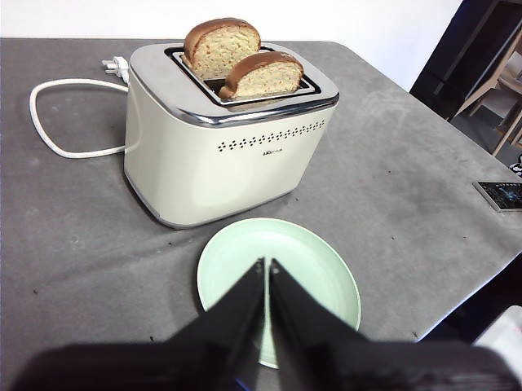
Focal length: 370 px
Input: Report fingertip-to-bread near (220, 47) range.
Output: From the end effector fingertips to the bread near (220, 47) it is 35.8 centimeters.
